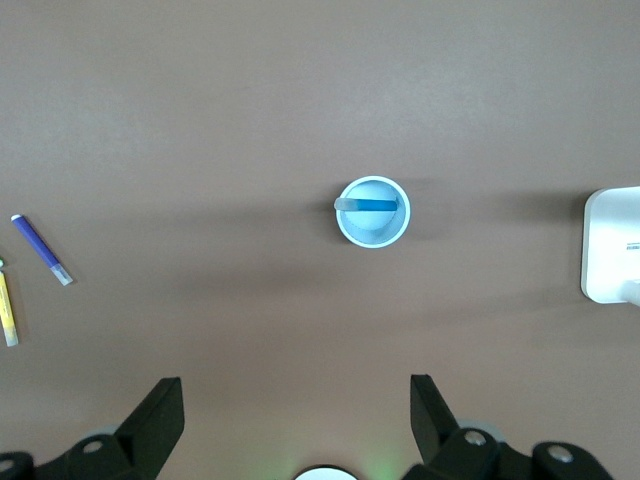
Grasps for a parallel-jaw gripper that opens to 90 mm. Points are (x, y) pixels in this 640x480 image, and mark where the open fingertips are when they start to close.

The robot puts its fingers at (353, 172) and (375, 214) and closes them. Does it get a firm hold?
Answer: Yes

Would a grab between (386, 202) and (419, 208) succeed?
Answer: Yes

